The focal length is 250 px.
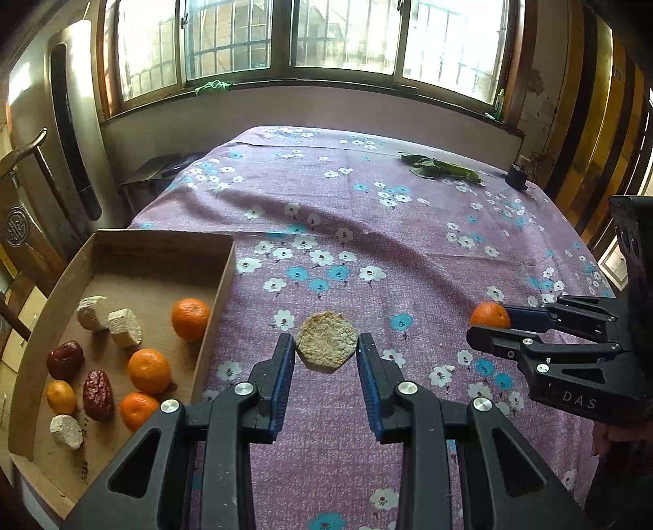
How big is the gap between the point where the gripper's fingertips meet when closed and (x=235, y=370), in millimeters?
95

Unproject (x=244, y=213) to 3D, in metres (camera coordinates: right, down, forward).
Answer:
(-0.110, -0.084, 0.321)

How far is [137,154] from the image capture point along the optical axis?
1209 millimetres

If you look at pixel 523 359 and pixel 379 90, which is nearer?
pixel 523 359

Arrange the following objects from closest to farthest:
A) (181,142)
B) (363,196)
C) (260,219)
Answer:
1. (260,219)
2. (363,196)
3. (181,142)

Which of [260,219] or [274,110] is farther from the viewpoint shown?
[274,110]

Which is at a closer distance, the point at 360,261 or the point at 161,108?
the point at 360,261

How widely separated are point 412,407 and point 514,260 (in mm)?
346

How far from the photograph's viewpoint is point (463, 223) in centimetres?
34.3

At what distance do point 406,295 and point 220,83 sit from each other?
1.40 meters

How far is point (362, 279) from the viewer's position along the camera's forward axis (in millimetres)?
253

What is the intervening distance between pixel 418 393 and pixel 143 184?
1.51 m

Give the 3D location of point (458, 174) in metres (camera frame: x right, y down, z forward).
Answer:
(0.290, -0.220, 0.464)

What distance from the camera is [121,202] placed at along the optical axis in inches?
53.52

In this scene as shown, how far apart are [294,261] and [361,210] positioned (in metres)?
0.13

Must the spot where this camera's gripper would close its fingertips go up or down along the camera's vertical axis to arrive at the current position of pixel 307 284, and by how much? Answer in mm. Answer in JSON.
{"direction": "up", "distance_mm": 25}

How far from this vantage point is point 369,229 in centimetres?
27.9

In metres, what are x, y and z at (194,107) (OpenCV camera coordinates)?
(-0.747, -0.947, 1.041)

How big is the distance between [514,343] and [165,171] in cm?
144.1

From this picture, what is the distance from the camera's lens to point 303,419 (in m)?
0.16

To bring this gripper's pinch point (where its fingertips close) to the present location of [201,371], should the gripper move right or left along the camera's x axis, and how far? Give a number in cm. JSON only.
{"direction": "left", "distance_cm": 8.8}

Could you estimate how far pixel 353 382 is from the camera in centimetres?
17.9

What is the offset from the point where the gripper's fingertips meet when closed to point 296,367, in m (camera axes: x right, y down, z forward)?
(-0.023, 0.037, 0.054)

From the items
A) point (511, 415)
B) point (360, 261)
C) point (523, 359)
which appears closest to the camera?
point (523, 359)

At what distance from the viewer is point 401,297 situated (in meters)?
0.24

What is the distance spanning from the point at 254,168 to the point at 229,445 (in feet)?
1.51

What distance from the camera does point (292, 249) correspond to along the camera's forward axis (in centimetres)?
27.7
